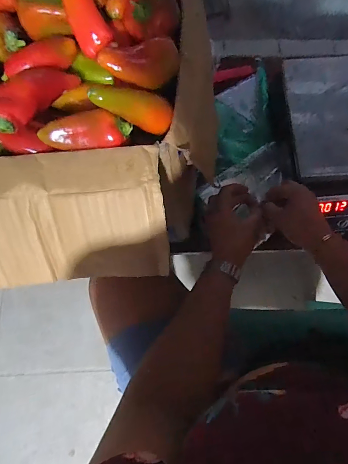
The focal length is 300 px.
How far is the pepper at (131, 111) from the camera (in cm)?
25.4
